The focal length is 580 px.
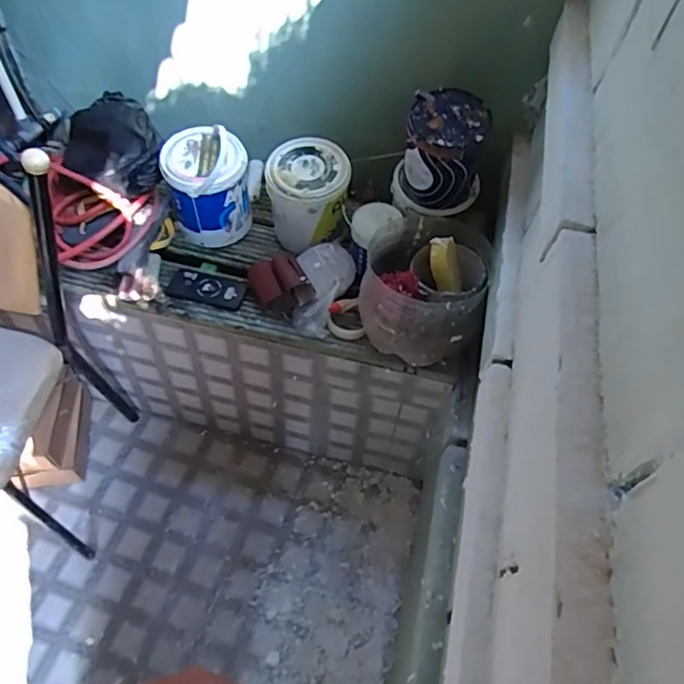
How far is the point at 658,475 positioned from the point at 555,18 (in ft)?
3.06

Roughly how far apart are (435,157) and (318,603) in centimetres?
107.4

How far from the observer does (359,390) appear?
1.31 m

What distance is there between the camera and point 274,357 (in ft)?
4.19

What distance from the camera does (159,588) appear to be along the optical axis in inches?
55.54

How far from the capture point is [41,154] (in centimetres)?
90.7

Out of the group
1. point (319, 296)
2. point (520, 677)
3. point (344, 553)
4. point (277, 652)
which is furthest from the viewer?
point (344, 553)

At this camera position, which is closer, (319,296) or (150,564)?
(319,296)

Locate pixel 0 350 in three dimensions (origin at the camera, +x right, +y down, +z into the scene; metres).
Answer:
(-0.704, 0.017, 1.189)

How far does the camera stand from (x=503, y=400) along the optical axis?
0.86 m

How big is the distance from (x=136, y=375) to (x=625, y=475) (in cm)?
128.1

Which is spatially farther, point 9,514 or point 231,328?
point 9,514

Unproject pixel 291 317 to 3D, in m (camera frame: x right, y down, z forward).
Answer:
(-0.106, -0.053, 1.220)

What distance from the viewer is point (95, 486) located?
1.52 meters

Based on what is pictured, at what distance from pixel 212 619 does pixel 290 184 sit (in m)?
1.03

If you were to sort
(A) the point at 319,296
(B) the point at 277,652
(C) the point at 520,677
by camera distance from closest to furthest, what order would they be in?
(C) the point at 520,677, (A) the point at 319,296, (B) the point at 277,652

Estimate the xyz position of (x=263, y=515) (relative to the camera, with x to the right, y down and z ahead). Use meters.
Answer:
(-0.206, 0.458, 1.525)

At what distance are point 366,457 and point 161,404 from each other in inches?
23.04

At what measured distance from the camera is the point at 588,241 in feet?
2.14

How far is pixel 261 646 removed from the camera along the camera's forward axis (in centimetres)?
136.4

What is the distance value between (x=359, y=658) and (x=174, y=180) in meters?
1.16

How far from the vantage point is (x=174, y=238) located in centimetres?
134.2

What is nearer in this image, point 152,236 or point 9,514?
point 152,236
